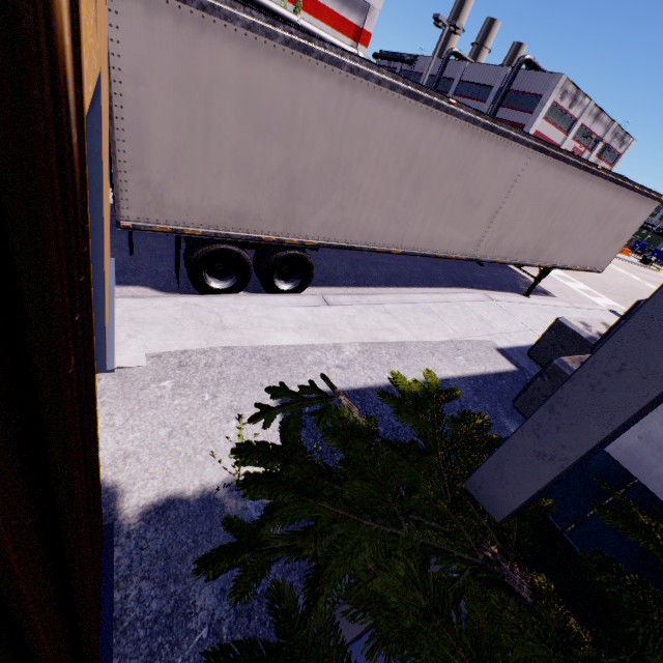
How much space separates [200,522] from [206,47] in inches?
195

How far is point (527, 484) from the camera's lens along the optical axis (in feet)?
3.69

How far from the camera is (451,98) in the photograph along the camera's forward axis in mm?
5586

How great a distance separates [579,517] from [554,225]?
30.5ft

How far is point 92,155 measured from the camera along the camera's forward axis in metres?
2.18

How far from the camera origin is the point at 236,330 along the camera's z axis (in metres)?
4.46

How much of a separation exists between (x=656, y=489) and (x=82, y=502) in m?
3.98

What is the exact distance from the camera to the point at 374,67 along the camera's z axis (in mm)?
4793

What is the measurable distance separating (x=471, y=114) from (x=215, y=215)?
4.86m

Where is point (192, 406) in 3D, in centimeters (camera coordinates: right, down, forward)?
(-136, 73, 324)

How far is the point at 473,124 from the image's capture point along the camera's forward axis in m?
6.04

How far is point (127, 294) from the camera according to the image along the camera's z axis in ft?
17.7

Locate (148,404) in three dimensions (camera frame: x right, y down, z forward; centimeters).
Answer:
(-173, 69, 313)

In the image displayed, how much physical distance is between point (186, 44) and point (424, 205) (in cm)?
466

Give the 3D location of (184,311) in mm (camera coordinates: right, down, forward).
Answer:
(-1952, -269, 4414)

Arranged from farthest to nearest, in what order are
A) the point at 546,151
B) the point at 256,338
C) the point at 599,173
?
the point at 599,173
the point at 546,151
the point at 256,338

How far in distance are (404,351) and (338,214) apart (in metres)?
2.74

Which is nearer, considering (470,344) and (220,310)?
(220,310)

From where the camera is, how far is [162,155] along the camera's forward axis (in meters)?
4.34

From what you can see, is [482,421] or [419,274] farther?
[419,274]

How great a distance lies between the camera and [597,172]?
8.46m

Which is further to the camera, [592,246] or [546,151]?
[592,246]

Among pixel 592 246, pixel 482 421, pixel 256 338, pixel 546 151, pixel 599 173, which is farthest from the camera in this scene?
pixel 592 246
